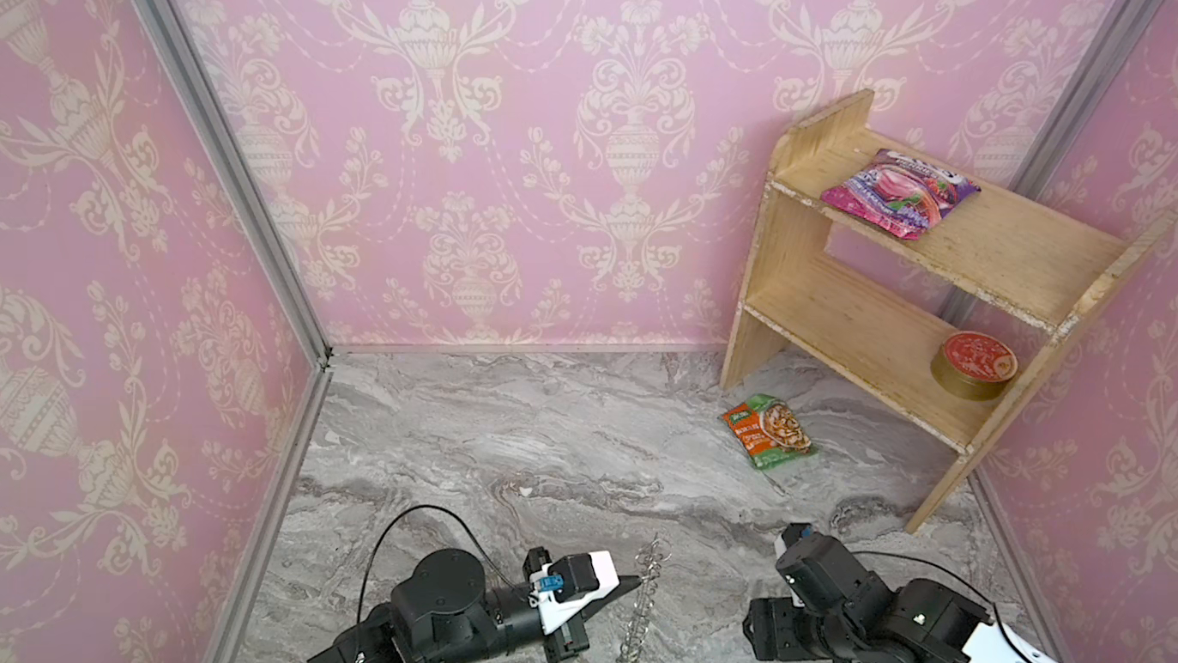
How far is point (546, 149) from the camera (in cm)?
96.4
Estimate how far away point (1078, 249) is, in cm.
74.5
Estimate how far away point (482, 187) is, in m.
1.02
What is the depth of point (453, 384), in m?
1.19
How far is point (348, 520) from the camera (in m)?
1.00
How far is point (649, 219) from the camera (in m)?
1.06
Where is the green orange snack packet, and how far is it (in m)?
(765, 428), 1.103 m
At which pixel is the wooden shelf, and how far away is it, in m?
(931, 296), 1.175 m
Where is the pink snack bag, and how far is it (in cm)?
(905, 196), 76.1 cm
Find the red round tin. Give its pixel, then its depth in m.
(971, 367), 0.863 m
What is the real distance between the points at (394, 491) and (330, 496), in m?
0.10
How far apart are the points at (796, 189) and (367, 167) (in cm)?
64.3
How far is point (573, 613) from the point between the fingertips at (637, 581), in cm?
11.0
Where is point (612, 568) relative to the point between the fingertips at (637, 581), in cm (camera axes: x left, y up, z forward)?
2.8, 3.8, -10.1
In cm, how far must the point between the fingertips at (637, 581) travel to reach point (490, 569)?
17.8
